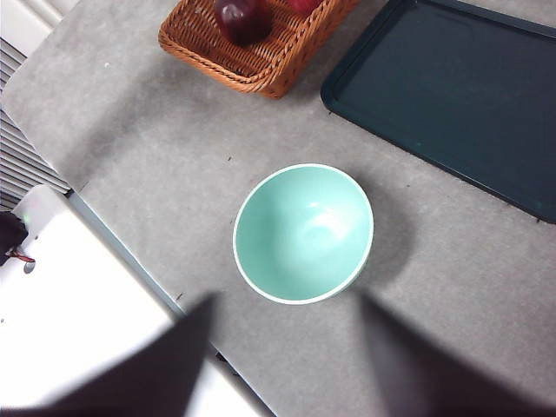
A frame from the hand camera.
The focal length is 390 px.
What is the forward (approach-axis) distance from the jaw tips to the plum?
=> 38.6 centimetres
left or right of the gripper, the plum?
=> left
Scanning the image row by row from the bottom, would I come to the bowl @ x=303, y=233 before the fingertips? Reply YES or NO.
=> NO
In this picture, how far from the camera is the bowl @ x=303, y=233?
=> 36.4 centimetres
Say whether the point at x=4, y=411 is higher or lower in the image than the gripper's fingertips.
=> lower
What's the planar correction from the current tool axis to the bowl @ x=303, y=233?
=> 1.7 centimetres to the right, 8.2 centimetres down
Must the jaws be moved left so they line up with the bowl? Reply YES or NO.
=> NO
